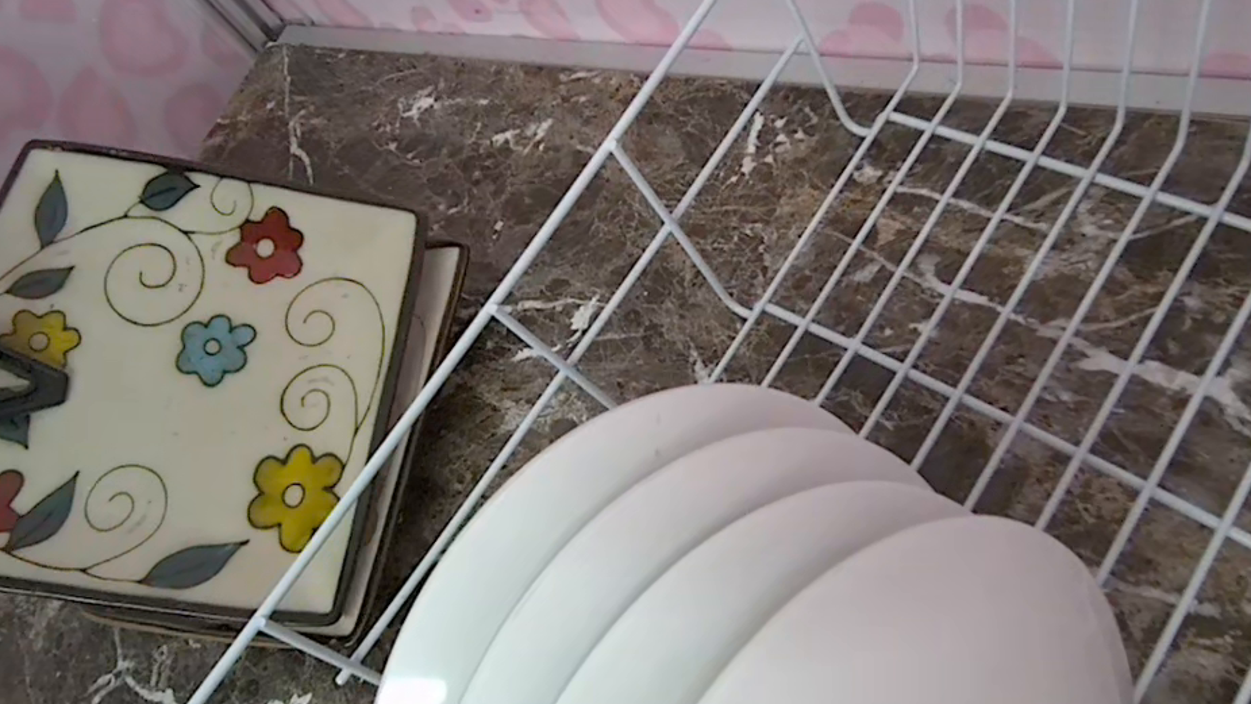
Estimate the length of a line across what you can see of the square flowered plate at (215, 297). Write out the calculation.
Real size ≈ 21.2 cm
Opposite edges: (94, 601), (188, 164)
Size in pixels = √((188 − 94)² + (601 − 164)²) = 447 px
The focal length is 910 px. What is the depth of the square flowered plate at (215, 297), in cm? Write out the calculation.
Depth = focal length × real size / size in pixels = 910 × 21.2 / 447 = 43.2 cm
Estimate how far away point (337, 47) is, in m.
0.722
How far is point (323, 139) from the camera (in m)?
0.669
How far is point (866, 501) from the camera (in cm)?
22.1
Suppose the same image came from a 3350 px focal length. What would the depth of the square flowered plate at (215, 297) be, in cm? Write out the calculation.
Depth = focal length × real size / size in pixels = 3350 × 21.2 / 447 = 158.9 cm
